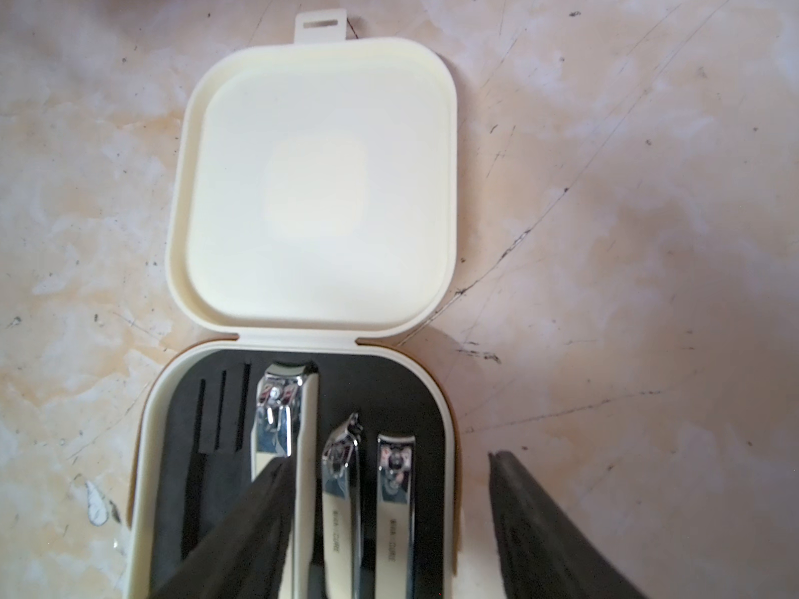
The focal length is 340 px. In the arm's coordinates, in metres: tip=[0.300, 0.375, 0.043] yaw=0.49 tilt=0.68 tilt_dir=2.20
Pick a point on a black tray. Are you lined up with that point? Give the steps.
Black tray: pixel (397, 383)
Going straight down, the gripper lands at: (391, 473)
Error right in the picture ≈ 0.002 m
Error up in the picture ≈ 0.026 m
Picture right, in the arm's axes = (cos(yaw), sin(yaw)) = (cos(0.49), sin(0.49)) = (0.882, 0.471)
Picture up, in the arm's axes = (-sin(yaw), cos(yaw)) = (-0.471, 0.882)
Move = error right · picture right + error up · picture up = 0.002 · (0.882, 0.471) + 0.026 · (-0.471, 0.882) = (-0.010, 0.024) m
Goal = tip + move = (0.300, 0.375) + (-0.010, 0.024) = (0.290, 0.399) m
Length of the move = √((-0.010)² + 0.024²) = 0.026 m
Lined up (within 0.02 m)? 0.026 ≥ 0.02, so no
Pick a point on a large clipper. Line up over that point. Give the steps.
Large clipper: pixel (275, 414)
Going straight down, the gripper lands at: (391, 473)
Error right in the picture ≈ -0.038 m
Error up in the picture ≈ 0.017 m
Picture right, in the arm's axes = (cos(yaw), sin(yaw)) = (cos(0.49), sin(0.49)) = (0.882, 0.471)
Picture up, in the arm's axes = (-sin(yaw), cos(yaw)) = (-0.471, 0.882)
Move = error right · picture right + error up · picture up = -0.038 · (0.882, 0.471) + 0.017 · (-0.471, 0.882) = (-0.042, -0.003) m
Goal = tip + move = (0.300, 0.375) + (-0.042, -0.003) = (0.258, 0.372) m
Length of the move = √((-0.042)² + (-0.003)²) = 0.042 m
Lined up to begin with (within 0.02 m)? 0.042 ≥ 0.02, so no
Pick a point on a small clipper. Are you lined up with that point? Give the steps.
Small clipper: pixel (395, 466)
Going straight down, the gripper lands at: (391, 473)
Error right in the picture ≈ 0.001 m
Error up in the picture ≈ 0.002 m
Picture right, in the arm's axes = (cos(yaw), sin(yaw)) = (cos(0.49), sin(0.49)) = (0.882, 0.471)
Picture up, in the arm's axes = (-sin(yaw), cos(yaw)) = (-0.471, 0.882)
Move = error right · picture right + error up · picture up = 0.001 · (0.882, 0.471) + 0.002 · (-0.471, 0.882) = (0.000, 0.002) m
Goal = tip + move = (0.300, 0.375) + (0.000, 0.002) = (0.300, 0.377) m
Length of the move = √(0.000² + 0.002²) = 0.002 m
Lined up (within 0.02 m)? 0.002 < 0.02, so yes
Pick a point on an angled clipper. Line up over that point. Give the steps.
Angled clipper: pixel (339, 466)
Going straight down, the gripper lands at: (391, 473)
Error right in the picture ≈ -0.017 m
Error up in the picture ≈ 0.001 m
Picture right, in the arm's axes = (cos(yaw), sin(yaw)) = (cos(0.49), sin(0.49)) = (0.882, 0.471)
Picture up, in the arm's axes = (-sin(yaw), cos(yaw)) = (-0.471, 0.882)
Move = error right · picture right + error up · picture up = -0.017 · (0.882, 0.471) + 0.001 · (-0.471, 0.882) = (-0.015, -0.007) m
Goal = tip + move = (0.300, 0.375) + (-0.015, -0.007) = (0.285, 0.368) m
Length of the move = √((-0.015)² + (-0.007)²) = 0.017 m
Lined up to begin with (within 0.02 m)? 0.017 < 0.02, so yes
